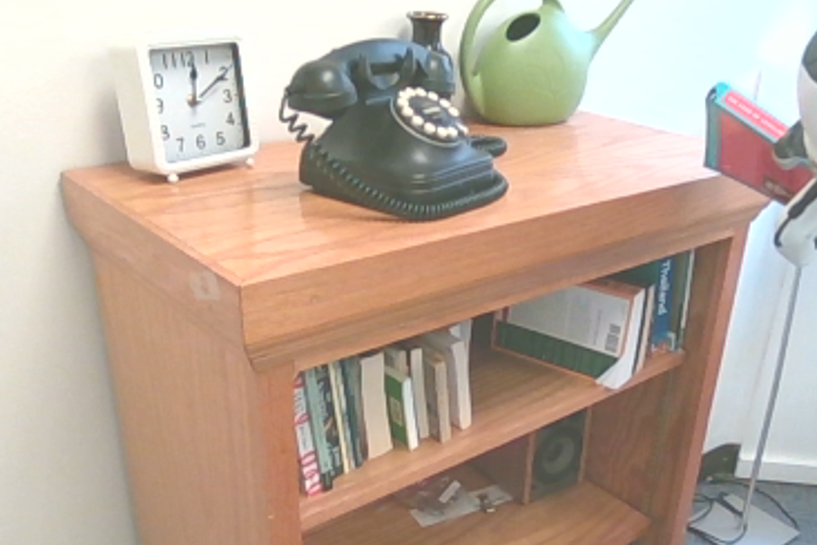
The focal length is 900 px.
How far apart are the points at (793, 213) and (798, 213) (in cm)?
0.4
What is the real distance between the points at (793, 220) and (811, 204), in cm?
2.4
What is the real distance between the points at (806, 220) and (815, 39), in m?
0.19
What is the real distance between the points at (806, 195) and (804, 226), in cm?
2.9
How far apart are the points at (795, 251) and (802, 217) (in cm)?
4.0
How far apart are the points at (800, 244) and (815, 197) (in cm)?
4.7
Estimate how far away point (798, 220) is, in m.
0.82
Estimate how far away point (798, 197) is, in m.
0.83
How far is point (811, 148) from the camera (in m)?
0.78
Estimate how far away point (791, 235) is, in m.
0.83
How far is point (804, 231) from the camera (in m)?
0.82
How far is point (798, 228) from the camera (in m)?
0.82
